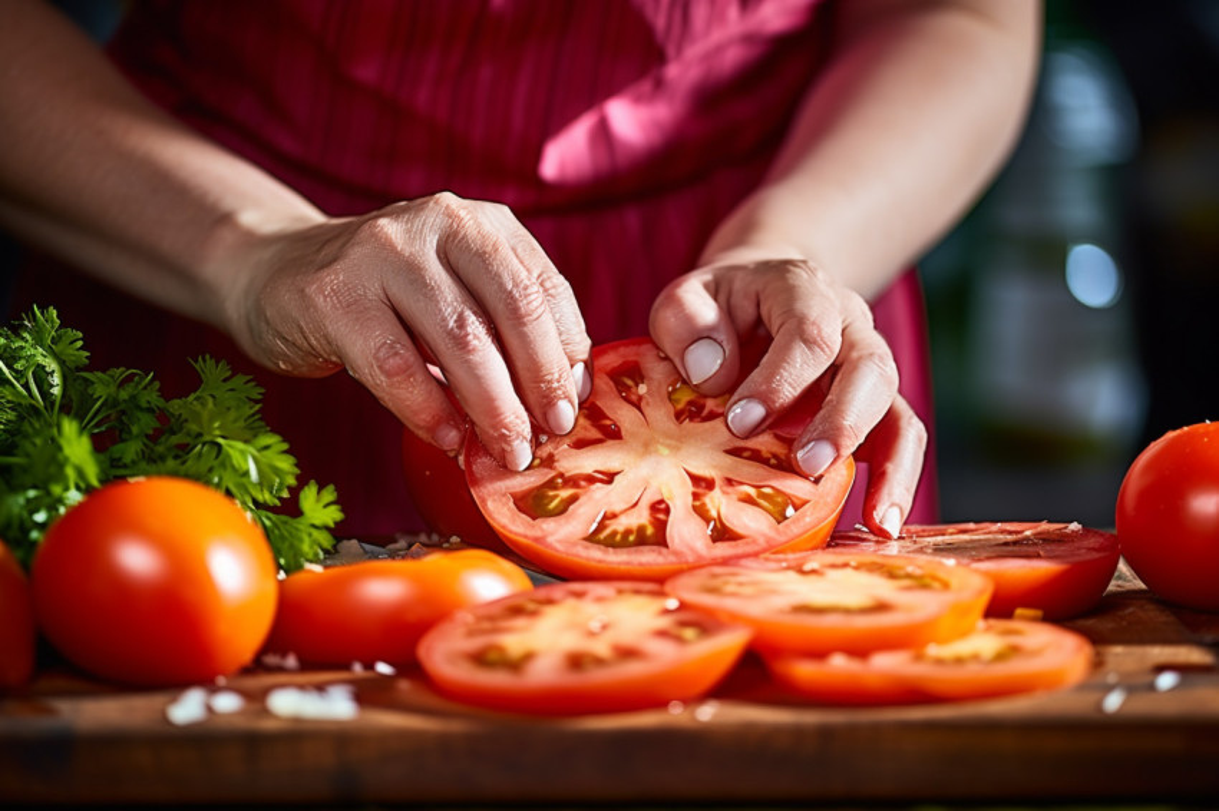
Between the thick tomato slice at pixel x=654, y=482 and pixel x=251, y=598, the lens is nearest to pixel x=251, y=598.
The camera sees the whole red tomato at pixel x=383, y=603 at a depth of 556 millimetres.
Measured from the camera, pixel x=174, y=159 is 718 millimetres away.
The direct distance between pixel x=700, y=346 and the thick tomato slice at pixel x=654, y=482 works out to 44 millimetres.
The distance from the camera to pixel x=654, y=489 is 633 millimetres.
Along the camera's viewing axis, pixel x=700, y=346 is 640 millimetres out.
